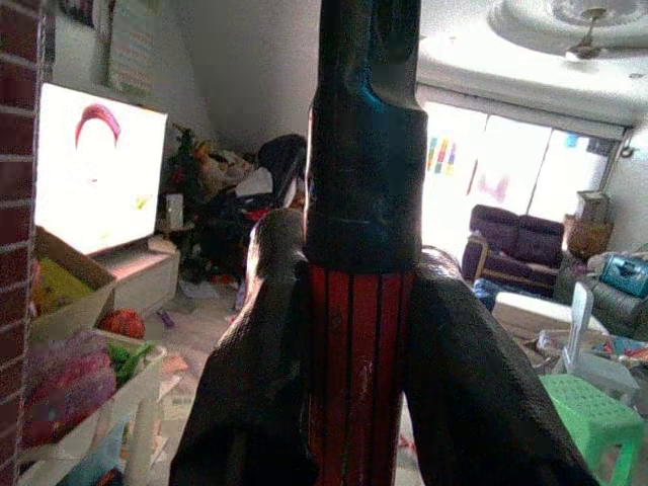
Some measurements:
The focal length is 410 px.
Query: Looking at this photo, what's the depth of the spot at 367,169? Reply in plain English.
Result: Looks like 6.8cm.
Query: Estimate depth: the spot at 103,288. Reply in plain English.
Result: About 97.2cm.
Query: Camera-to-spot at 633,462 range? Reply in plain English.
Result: About 113.5cm from the camera.
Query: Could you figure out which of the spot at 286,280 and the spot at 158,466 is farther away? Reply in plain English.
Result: The spot at 158,466, by depth.
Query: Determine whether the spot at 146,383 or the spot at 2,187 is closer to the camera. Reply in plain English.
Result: the spot at 2,187
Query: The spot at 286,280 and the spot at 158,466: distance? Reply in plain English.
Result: Straight line: 127.3cm.
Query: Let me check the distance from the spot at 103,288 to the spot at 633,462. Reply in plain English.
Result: Looks like 147.0cm.
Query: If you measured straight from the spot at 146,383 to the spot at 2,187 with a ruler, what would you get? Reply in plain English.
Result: roughly 66.2cm
